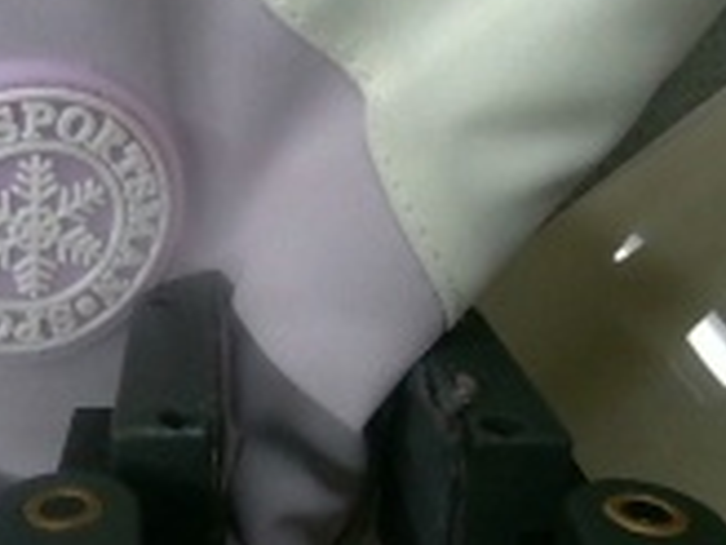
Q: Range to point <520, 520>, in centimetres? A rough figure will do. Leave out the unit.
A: 8
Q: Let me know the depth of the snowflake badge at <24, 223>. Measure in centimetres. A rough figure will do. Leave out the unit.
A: 8
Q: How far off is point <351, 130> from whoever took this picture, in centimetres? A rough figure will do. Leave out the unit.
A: 8
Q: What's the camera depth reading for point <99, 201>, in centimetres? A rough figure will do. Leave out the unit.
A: 8
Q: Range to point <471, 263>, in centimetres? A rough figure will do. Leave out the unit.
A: 8
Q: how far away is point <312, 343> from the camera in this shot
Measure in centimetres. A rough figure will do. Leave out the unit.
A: 8
